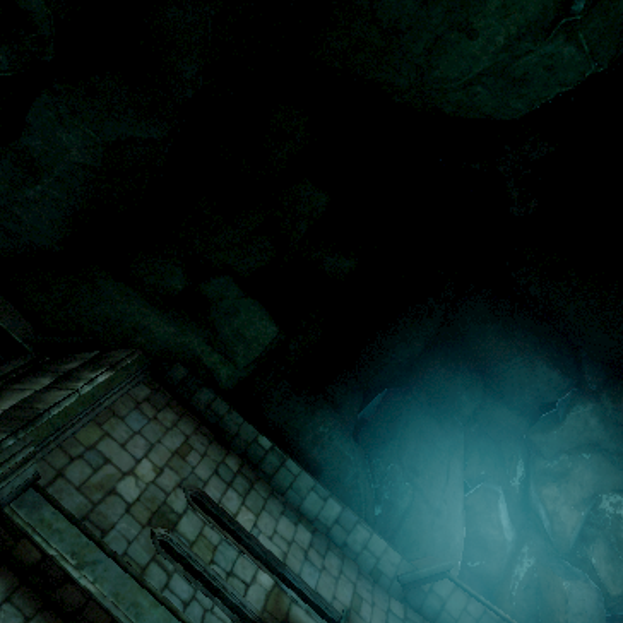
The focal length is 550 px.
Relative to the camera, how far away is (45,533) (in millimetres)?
6229

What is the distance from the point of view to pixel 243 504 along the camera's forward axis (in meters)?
9.22

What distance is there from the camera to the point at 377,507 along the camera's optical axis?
13815 mm

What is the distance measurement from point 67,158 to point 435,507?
1187cm

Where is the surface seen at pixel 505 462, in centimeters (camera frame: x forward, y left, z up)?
(1780, -607, -462)

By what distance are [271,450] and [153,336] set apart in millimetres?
2937

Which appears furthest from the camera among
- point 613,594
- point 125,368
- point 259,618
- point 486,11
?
point 613,594

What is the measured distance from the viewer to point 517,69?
762 centimetres

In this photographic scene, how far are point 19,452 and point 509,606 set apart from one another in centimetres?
1477

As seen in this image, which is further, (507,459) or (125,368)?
(507,459)

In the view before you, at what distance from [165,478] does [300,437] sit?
11.2 ft

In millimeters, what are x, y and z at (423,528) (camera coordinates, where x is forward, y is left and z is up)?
(13847, -2690, -5110)

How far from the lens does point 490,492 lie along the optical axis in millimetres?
17016

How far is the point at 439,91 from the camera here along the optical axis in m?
8.60

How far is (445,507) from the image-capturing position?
48.0 feet

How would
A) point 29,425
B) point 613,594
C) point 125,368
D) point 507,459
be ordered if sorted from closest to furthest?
point 29,425 < point 125,368 < point 613,594 < point 507,459

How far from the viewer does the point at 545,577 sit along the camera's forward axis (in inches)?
639

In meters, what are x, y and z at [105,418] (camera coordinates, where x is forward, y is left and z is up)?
(8.61, 3.18, -1.59)

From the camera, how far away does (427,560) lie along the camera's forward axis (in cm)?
1062

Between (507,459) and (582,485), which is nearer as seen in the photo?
(582,485)

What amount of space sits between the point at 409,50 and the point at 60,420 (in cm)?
752

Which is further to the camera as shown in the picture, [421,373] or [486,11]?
[421,373]

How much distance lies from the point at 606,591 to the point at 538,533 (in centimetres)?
208
